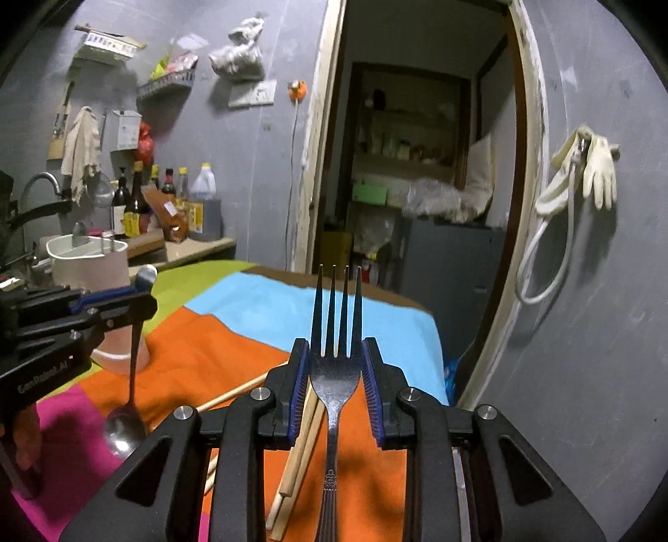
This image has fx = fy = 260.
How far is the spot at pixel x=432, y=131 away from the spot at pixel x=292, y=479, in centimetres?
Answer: Close to 214.2 cm.
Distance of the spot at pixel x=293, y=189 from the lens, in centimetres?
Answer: That's 73.5 cm.
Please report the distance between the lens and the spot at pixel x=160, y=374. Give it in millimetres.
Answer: Roughly 206 mm from the viewpoint.
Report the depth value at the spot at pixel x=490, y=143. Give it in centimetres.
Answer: Its depth is about 114.0 cm.
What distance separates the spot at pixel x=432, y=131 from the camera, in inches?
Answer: The spot at pixel x=432, y=131 sits about 64.9 in away.
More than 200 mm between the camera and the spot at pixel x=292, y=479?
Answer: no
